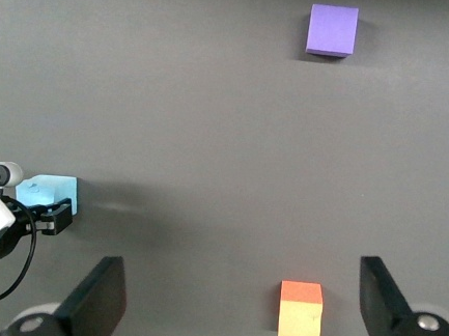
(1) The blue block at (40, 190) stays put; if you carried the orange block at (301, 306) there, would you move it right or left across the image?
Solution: left
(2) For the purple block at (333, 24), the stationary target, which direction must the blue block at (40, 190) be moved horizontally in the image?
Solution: right
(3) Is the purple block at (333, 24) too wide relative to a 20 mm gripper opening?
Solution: yes
